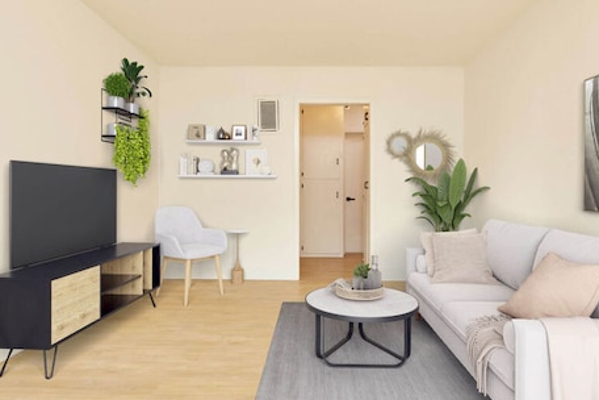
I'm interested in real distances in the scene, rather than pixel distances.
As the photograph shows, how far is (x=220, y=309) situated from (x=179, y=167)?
6.43 feet

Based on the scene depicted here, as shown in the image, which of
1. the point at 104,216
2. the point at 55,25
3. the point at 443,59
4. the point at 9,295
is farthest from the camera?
the point at 443,59

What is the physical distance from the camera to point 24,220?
261 cm

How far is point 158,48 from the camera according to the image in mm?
4235

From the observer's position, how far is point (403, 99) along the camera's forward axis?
4813mm

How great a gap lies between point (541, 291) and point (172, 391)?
206cm

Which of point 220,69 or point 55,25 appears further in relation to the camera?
point 220,69

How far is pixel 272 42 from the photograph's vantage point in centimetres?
401

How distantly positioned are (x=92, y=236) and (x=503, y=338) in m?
3.07

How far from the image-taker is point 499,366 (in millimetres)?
1859

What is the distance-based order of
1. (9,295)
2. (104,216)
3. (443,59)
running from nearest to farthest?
1. (9,295)
2. (104,216)
3. (443,59)

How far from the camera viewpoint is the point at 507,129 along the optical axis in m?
3.64

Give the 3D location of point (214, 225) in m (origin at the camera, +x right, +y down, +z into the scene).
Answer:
(-1.04, 0.30, 4.98)

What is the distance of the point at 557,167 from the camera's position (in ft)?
9.36

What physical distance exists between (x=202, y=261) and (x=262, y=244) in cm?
74

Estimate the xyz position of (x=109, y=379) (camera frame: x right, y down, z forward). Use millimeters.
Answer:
(-1121, 1052, 2461)

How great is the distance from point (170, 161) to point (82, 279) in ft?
8.13

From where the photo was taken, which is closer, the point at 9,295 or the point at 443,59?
the point at 9,295

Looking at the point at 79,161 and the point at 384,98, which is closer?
the point at 79,161

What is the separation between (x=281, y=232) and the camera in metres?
4.96

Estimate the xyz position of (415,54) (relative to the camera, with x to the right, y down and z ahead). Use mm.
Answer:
(1305, -1632, 4319)

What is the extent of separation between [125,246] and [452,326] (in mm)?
2757

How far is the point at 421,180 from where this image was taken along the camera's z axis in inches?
183
